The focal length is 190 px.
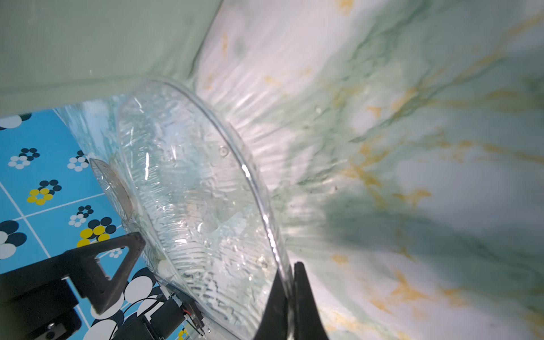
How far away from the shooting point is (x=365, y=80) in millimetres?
66

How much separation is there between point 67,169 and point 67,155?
44 millimetres

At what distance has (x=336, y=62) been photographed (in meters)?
0.069

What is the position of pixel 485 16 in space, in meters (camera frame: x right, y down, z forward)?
(0.048, -0.034, 0.046)

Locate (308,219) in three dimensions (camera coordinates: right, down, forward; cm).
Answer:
(1.2, 2.9, 10.8)

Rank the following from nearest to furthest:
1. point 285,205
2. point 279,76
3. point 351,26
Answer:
1. point 351,26
2. point 279,76
3. point 285,205

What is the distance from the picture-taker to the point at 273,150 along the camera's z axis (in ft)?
0.339

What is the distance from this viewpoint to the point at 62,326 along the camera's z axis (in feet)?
0.565

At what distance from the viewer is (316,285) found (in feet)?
0.417

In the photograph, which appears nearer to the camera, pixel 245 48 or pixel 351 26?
pixel 351 26

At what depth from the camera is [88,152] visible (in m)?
0.508

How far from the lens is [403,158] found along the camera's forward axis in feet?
0.223

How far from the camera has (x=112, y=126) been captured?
10.69 inches

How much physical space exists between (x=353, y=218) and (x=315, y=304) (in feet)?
0.127

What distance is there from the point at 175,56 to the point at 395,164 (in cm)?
12.5

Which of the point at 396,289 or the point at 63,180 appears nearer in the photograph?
the point at 396,289

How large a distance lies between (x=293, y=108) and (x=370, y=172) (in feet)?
0.137

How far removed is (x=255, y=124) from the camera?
0.104 m

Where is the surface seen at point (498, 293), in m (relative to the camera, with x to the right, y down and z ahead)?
(0.074, 0.043, 0.067)

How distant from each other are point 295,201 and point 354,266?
4.4cm

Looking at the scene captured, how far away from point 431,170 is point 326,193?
43mm

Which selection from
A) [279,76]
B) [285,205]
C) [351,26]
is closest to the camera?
[351,26]

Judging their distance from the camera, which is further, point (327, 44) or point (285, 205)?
point (285, 205)
